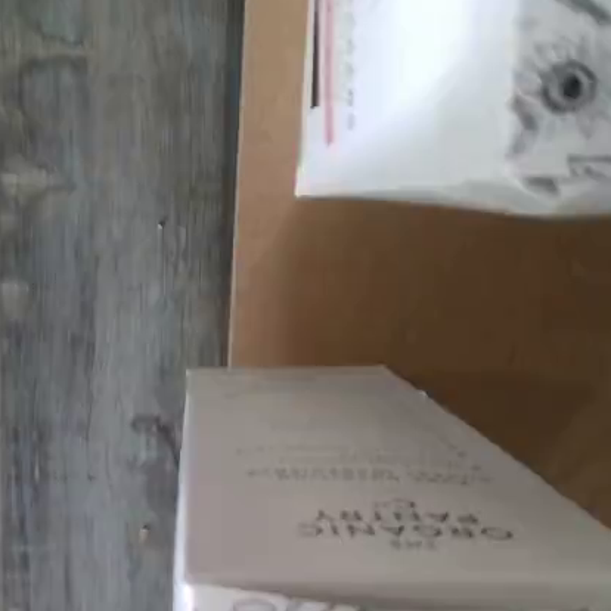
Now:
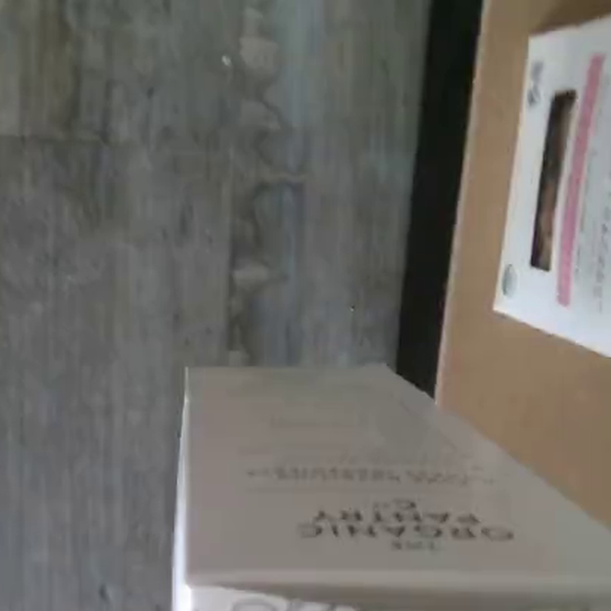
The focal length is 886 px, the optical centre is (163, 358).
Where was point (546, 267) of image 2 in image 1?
[321, 104]
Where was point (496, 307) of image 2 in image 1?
[299, 191]
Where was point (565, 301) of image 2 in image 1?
[331, 140]
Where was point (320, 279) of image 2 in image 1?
[116, 186]
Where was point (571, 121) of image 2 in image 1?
out of view
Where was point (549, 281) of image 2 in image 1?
[323, 120]
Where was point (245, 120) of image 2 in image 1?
out of view
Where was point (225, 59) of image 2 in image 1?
out of view
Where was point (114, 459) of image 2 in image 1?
out of view
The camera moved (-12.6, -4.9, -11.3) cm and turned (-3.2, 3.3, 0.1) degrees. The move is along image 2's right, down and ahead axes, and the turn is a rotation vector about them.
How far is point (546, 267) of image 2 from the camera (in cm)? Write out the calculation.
Match in image 1: (321, 104)
Lens distortion: small
Corrected for the turn = (321, 104) rotated by (3.2, -3.3, -0.1) degrees = (271, 52)
Disparity in x = 271 − 546 = -275 px
Pixels from centre = 271 − 163 = 108 px
Depth = (focal length × move right − pixels from centre × move ahead) ÷ disparity = (886 × (-12.6) − 108 × (-11.3)) ÷ (-275) = (-11163.6 − (-1220.4)) ÷ (-275) = -9943.2 ÷ (-275) = 36.2 cm
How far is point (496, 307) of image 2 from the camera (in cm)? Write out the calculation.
Match in image 1: (299, 191)
Lens distortion: small
Corrected for the turn = (299, 191) rotated by (3.2, -3.3, -0.1) degrees = (248, 140)
Disparity in x = 248 − 496 = -248 px
Pixels from centre = 248 − 163 = 85 px
Depth = (focal length × move right − pixels from centre × move ahead) ÷ disparity = (886 × (-12.6) − 85 × (-11.3)) ÷ (-248) = (-11163.6 − (-960.5)) ÷ (-248) = -10203.1 ÷ (-248) = 41.1 cm
